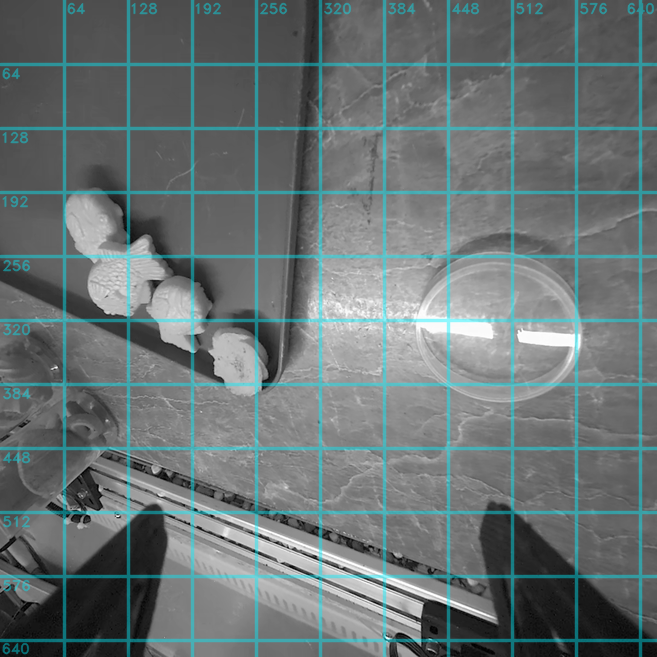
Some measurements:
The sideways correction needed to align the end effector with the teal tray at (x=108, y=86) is 0.114 m left.
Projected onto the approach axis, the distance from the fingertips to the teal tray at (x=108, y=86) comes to 0.159 m.
